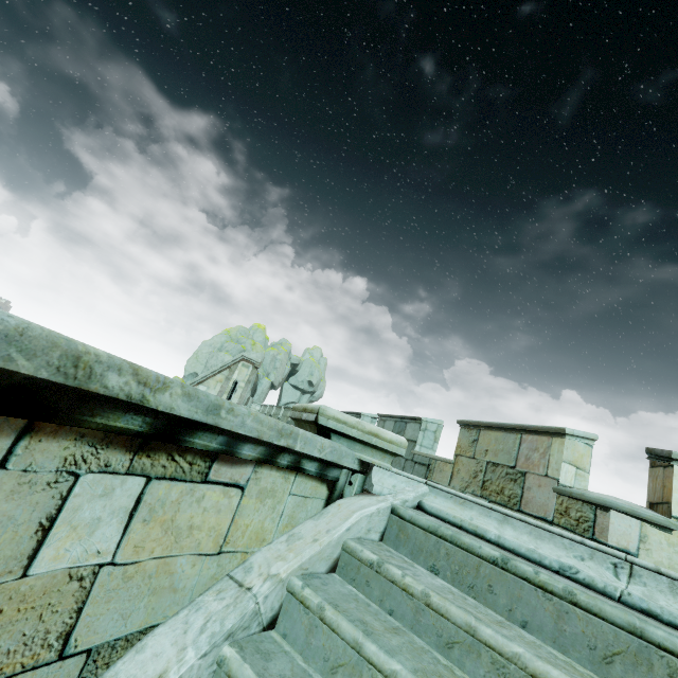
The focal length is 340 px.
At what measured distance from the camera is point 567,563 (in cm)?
211

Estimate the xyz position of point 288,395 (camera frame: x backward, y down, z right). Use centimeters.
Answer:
(-5388, 901, -800)

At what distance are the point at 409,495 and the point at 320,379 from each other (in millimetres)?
53392

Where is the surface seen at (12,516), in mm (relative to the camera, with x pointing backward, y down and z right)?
(-1233, 646, -1189)

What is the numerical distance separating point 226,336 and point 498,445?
36905mm

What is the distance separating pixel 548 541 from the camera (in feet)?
7.45

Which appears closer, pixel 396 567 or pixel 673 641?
pixel 673 641

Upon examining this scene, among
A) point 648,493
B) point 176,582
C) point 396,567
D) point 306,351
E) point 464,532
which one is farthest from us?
point 306,351

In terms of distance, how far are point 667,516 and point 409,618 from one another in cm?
408

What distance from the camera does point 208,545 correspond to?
213 cm

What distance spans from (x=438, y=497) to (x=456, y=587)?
2.68ft

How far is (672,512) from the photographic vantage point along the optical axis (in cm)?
398

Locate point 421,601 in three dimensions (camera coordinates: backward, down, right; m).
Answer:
(-1.97, 1.52, 0.48)

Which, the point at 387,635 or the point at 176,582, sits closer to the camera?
the point at 387,635

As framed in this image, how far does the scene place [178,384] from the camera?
1.65 metres

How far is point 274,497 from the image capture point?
2.52 meters

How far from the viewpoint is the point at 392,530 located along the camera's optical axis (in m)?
2.71

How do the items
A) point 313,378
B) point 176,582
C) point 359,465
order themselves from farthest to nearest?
point 313,378 > point 359,465 > point 176,582

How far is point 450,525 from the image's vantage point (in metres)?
2.70

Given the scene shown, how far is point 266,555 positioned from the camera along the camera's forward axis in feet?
7.16

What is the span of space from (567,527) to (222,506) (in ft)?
14.9

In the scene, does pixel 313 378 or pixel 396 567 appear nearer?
pixel 396 567

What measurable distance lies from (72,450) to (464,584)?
2348 mm
